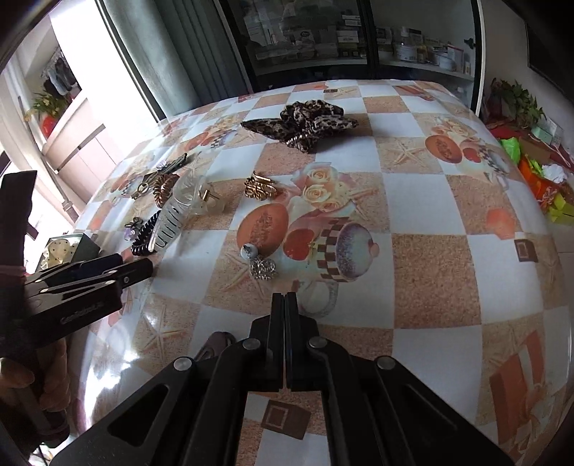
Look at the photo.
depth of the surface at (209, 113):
0.39 m
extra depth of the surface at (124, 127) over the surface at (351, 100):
0.26 m
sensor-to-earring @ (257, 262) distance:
0.16 m
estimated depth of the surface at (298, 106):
0.21 m
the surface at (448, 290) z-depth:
0.11 m
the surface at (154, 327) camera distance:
0.15 m
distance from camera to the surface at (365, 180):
0.17 m
